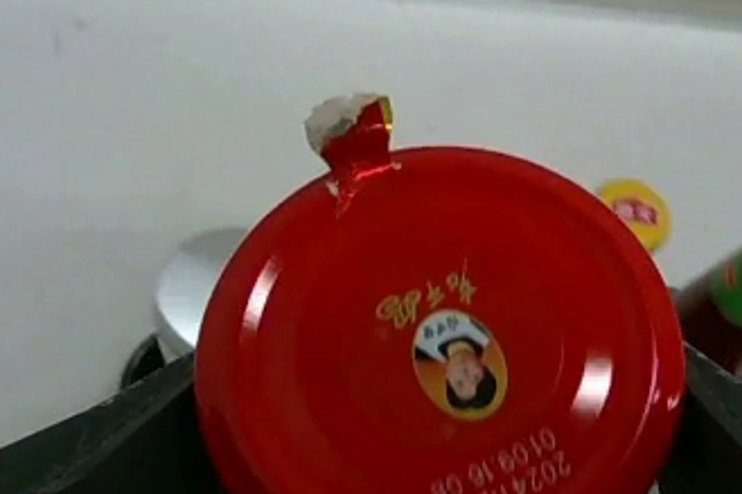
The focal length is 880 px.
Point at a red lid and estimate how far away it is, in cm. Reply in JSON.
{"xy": [438, 357], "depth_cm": 11.9}
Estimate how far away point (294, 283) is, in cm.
12.1
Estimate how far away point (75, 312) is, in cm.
46.8
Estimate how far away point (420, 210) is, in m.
0.12
